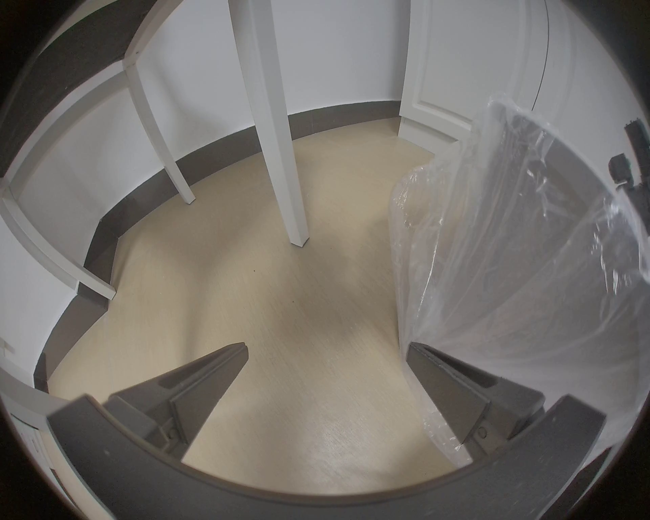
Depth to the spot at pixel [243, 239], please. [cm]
31.4
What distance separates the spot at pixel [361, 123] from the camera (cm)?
65.8
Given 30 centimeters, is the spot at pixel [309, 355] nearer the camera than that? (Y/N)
Y
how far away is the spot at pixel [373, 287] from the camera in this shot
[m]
0.253
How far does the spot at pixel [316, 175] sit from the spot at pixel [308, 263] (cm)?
26.1
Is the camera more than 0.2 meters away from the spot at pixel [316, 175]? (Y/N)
Y
